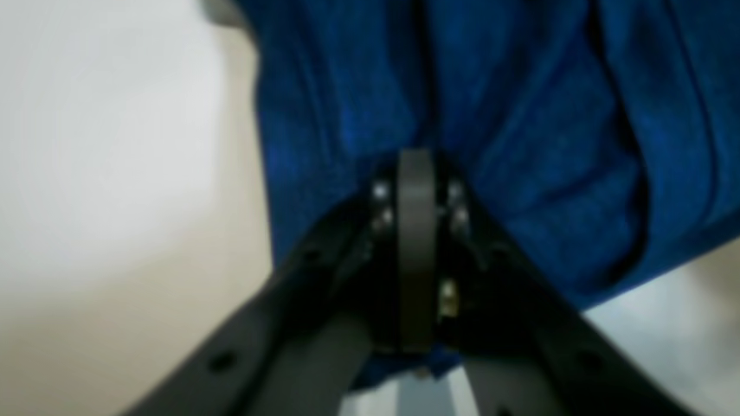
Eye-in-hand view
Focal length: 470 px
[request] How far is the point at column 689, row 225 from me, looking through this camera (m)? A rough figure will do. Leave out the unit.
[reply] 0.14
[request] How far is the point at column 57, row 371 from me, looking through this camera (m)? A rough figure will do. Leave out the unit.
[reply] 0.12
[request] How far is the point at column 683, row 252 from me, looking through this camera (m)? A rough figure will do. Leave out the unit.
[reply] 0.14
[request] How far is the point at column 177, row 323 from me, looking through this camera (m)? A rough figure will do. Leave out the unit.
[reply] 0.12
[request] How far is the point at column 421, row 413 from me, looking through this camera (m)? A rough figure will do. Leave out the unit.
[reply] 0.13
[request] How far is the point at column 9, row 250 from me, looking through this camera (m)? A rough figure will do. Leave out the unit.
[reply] 0.12
